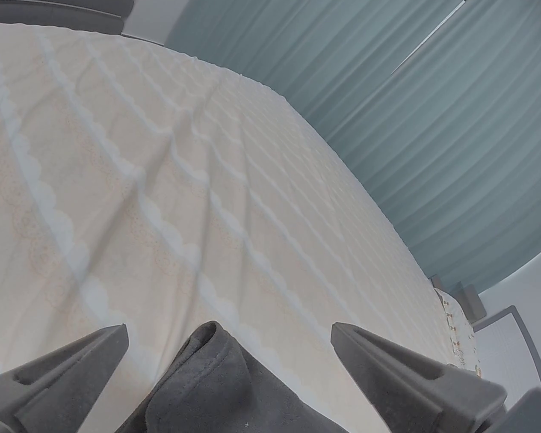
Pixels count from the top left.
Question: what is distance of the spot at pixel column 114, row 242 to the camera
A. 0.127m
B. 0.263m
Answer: A

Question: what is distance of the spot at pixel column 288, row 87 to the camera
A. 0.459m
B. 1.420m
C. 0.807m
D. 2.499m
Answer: B

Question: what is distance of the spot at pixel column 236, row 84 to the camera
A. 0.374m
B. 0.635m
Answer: B

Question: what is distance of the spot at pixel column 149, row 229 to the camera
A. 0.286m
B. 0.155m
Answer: B

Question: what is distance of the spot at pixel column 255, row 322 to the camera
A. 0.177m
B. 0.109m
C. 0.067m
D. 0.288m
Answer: A

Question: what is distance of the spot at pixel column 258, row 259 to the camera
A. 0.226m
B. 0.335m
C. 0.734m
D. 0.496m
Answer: A

